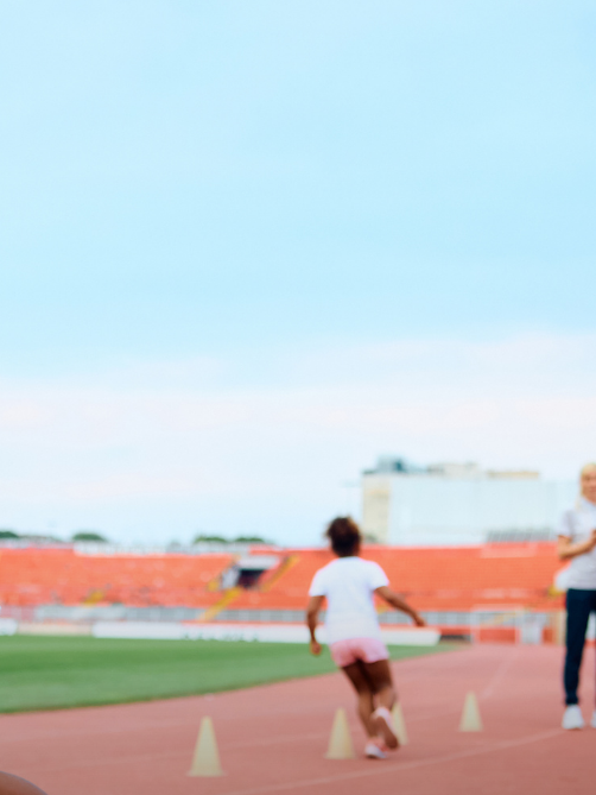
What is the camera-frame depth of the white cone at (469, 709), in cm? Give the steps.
Edges: (471, 691), (471, 732)
Real size parallel to the image plane ≈ 40.8 cm
Apparent size = 732 - 691 = 41 px
Focal length ≈ 1280 px
Depth = focal length × real size / apparent size = 1280 × 40.8 / 41 = 1273.8 cm
